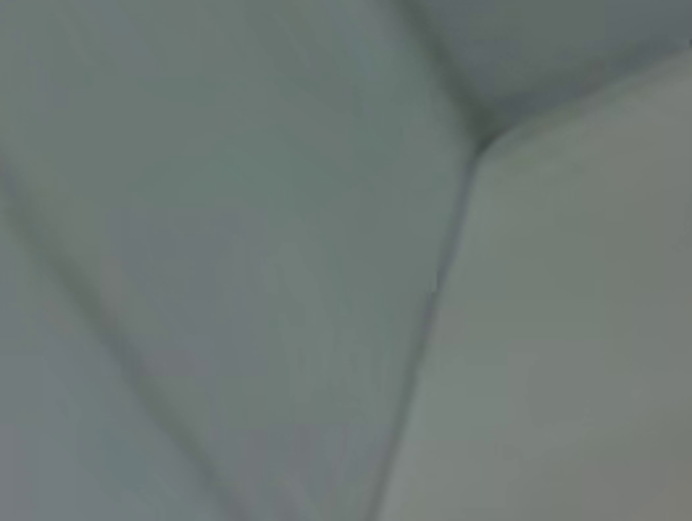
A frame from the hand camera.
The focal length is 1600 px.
Question: distance from camera to the point at <119, 51>?
Answer: 600 millimeters

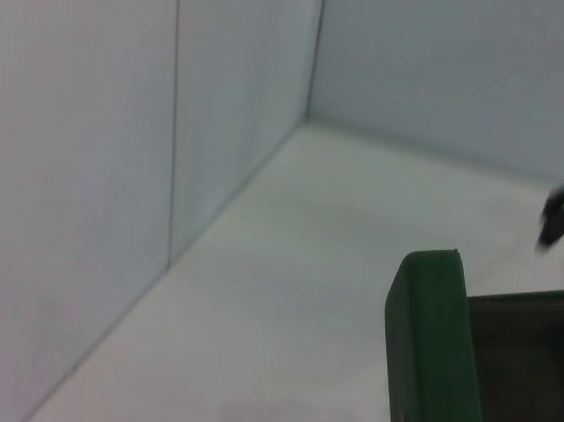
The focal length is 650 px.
Question: distance from camera to the point at <165, 20>?
Answer: 456 millimeters

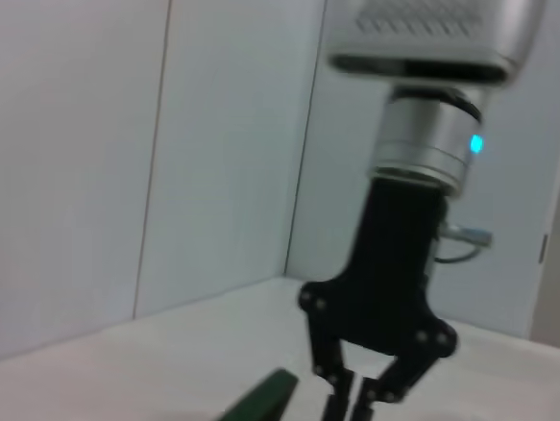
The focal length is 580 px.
Question: distance from camera to the point at <42, 88>?
Answer: 501 millimeters

